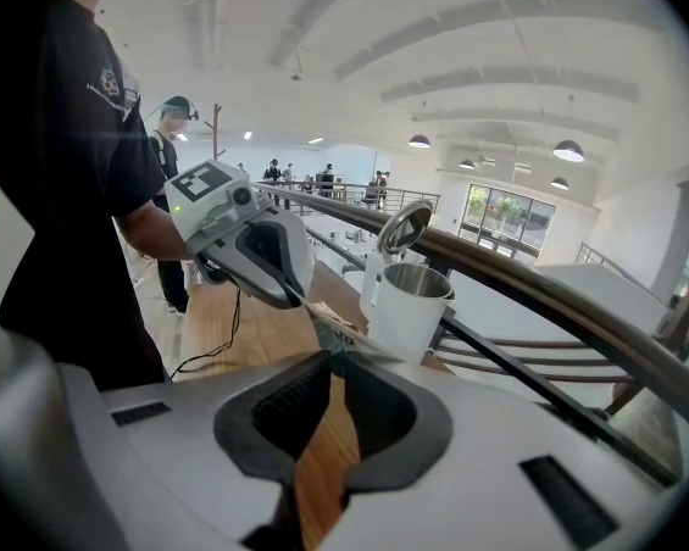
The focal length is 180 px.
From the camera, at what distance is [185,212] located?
0.443ft

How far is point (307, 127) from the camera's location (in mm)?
4095

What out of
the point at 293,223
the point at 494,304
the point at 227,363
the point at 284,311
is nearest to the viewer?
the point at 293,223

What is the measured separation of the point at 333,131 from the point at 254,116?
7.360 feet

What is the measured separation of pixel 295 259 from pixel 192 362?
0.43 metres

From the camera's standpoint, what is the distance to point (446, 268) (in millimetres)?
465

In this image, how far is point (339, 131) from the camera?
14.323 feet

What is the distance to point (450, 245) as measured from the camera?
1.427 feet

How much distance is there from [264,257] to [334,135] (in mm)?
5820

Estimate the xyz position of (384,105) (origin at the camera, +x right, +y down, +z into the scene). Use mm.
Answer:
(1212, -4880, 3975)

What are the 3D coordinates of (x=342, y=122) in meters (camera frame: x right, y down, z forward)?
(-0.042, -4.321, 4.187)

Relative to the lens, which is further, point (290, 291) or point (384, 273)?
point (384, 273)

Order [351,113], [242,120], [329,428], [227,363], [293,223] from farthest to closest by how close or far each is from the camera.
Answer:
[351,113] > [242,120] > [227,363] > [329,428] > [293,223]

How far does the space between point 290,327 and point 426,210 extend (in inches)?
17.38

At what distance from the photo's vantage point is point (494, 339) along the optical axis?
1.60 m

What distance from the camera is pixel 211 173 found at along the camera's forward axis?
15.9 cm

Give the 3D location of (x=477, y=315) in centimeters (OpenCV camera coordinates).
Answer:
(144.5, 45.1, 174.5)

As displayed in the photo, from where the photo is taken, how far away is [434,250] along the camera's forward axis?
476 mm

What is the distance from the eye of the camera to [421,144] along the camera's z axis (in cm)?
359.3

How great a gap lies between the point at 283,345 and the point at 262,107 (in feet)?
18.69

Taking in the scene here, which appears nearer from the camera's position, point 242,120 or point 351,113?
point 242,120

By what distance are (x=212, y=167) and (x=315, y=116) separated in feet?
18.57

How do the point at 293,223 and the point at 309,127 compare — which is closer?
the point at 293,223
